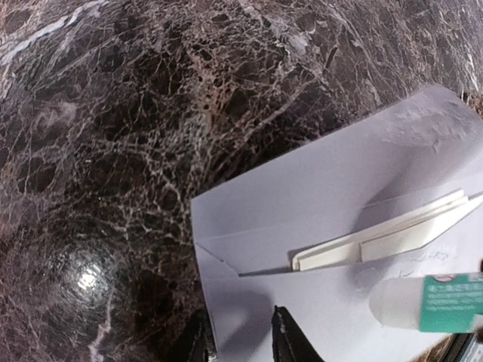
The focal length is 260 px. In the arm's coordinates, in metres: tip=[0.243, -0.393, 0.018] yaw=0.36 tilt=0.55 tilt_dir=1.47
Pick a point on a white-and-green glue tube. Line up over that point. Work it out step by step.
White-and-green glue tube: pixel (433, 303)
Going straight down, the gripper lands at: (238, 315)
Error right in the image ≈ 0.056 m
Error up in the image ≈ 0.009 m
Image right, in the arm's axes = (cos(yaw), sin(yaw)) = (cos(0.36), sin(0.36)) = (0.936, 0.352)
Image up, in the arm's axes = (-sin(yaw), cos(yaw)) = (-0.352, 0.936)
Move = error right · image right + error up · image up = 0.056 · (0.936, 0.352) + 0.009 · (-0.352, 0.936) = (0.049, 0.028) m
Goal = tip + move = (0.243, -0.393) + (0.049, 0.028) = (0.292, -0.365) m
Distance to move = √(0.049² + 0.028²) = 0.056 m
Lined up before moving (within 0.02 m)? 0.056 ≥ 0.02, so no
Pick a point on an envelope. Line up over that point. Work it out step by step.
Envelope: pixel (383, 166)
Going straight down, the gripper lands at: (238, 315)
Error right in the image ≈ 0.072 m
Error up in the image ≈ 0.061 m
Image right, in the arm's axes = (cos(yaw), sin(yaw)) = (cos(0.36), sin(0.36)) = (0.936, 0.352)
Image up, in the arm's axes = (-sin(yaw), cos(yaw)) = (-0.352, 0.936)
Move = error right · image right + error up · image up = 0.072 · (0.936, 0.352) + 0.061 · (-0.352, 0.936) = (0.046, 0.082) m
Goal = tip + move = (0.243, -0.393) + (0.046, 0.082) = (0.289, -0.311) m
Distance to move = √(0.046² + 0.082²) = 0.094 m
Lined up before moving (within 0.02 m)? 0.094 ≥ 0.02, so no
